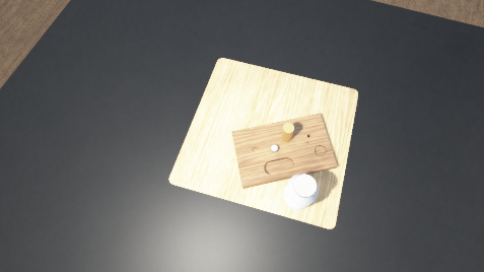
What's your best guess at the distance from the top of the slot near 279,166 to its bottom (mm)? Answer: 8
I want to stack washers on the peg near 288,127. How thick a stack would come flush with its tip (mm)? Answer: 45
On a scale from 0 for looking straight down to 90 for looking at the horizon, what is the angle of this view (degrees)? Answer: 21
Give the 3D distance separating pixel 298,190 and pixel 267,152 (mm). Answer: 125
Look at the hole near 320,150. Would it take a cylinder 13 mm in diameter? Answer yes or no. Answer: Yes.
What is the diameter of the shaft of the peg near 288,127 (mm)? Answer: 18
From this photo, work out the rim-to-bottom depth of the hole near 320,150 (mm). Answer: 5
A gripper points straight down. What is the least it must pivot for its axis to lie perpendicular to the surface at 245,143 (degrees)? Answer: 0
